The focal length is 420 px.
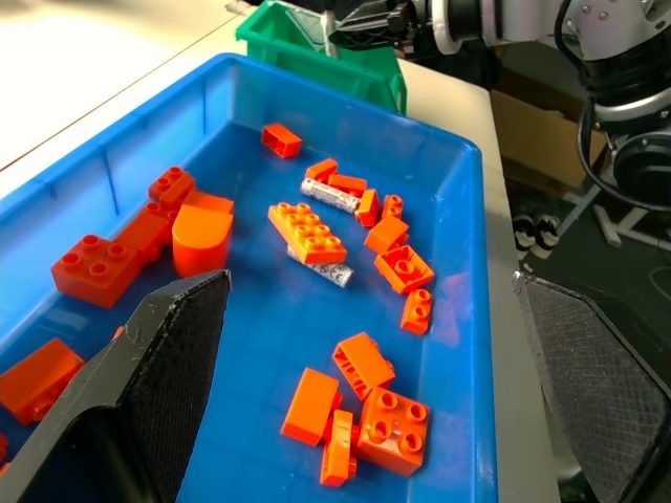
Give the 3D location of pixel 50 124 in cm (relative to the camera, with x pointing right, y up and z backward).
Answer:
(-21.0, 9.6, -30.3)

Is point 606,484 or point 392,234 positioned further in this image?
point 392,234

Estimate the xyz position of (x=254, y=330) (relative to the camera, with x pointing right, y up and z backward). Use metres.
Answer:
(-0.045, -0.043, -0.230)

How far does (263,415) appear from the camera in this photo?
199mm

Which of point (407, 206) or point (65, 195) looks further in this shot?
point (407, 206)

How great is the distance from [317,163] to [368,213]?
0.06 metres

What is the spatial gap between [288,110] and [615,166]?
0.870 feet

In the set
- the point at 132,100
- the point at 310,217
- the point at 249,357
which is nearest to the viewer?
the point at 249,357

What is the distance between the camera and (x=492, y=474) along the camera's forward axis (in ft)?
0.51

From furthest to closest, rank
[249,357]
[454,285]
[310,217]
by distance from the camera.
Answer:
[310,217] → [454,285] → [249,357]

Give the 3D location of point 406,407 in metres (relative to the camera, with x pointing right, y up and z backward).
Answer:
(0.035, -0.075, -0.202)

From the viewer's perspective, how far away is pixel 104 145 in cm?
21.6

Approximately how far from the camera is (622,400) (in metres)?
0.06

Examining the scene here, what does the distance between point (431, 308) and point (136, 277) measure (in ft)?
0.59

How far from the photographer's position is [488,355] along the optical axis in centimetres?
19.4

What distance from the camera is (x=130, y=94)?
356 mm

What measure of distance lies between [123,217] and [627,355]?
25.7 centimetres

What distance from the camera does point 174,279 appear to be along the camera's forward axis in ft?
0.78

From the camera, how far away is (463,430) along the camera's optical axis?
0.565ft

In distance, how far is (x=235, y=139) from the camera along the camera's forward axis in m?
0.35

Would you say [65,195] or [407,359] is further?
[407,359]

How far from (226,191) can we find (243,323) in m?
0.11

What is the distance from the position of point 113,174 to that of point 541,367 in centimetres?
23.0
